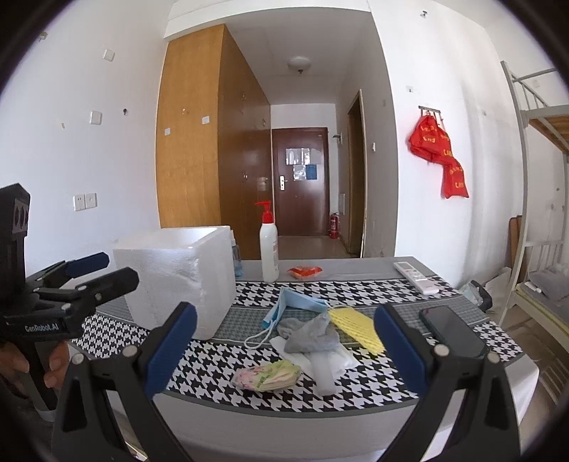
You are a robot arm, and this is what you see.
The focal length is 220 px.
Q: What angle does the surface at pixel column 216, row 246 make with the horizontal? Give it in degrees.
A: 90°
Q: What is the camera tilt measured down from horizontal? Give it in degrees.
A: 13°
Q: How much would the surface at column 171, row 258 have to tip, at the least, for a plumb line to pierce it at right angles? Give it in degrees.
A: 87°
